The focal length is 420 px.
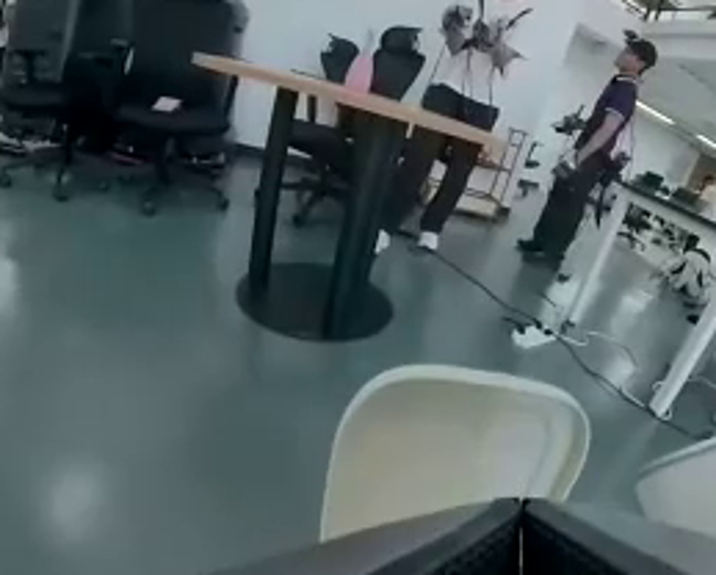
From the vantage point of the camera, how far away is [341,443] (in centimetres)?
27.2

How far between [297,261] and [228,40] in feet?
4.425

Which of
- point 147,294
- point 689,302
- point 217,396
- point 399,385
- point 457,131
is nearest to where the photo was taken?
point 399,385

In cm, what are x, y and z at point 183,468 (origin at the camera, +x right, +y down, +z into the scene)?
(-38.5, 37.0, 87.9)

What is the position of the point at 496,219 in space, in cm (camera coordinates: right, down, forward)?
(109.5, -56.7, 325.9)

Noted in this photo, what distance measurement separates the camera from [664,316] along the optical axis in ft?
7.161

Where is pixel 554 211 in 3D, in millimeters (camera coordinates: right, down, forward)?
(1256, -522, 2513)

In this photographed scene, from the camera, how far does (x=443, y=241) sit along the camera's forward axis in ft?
8.127

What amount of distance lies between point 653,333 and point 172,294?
2283mm

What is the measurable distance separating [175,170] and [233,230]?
0.687m

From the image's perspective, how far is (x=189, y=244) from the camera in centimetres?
177.6

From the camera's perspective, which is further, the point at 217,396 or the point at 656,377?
the point at 656,377

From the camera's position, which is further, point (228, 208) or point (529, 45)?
point (529, 45)

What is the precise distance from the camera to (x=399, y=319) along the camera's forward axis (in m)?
1.564

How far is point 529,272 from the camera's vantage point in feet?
7.595

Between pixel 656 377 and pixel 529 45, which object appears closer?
pixel 656 377

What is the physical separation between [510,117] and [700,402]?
2.572m

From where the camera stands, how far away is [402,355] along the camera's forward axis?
53.78 inches

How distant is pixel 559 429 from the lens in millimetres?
266

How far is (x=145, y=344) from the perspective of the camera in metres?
1.203

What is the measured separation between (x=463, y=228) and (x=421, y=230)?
0.623m

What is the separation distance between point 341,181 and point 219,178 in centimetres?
73.8

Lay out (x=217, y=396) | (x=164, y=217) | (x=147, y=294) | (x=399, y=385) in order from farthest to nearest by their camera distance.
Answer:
1. (x=164, y=217)
2. (x=147, y=294)
3. (x=217, y=396)
4. (x=399, y=385)
